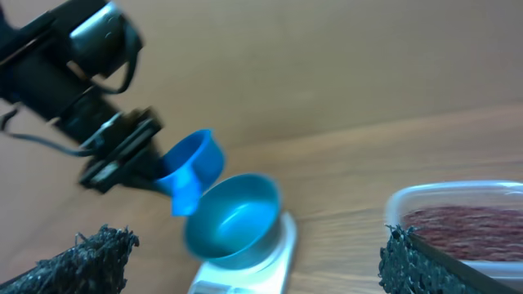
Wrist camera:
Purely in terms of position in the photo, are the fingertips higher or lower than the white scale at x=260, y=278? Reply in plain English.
The fingertips are higher in the photo.
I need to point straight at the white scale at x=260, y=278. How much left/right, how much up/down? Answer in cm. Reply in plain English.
Needs 0.0 centimetres to the right and 27.2 centimetres down to point at the white scale at x=260, y=278.
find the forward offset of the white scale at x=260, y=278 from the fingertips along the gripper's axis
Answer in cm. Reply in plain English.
About 20.2 centimetres along the axis.
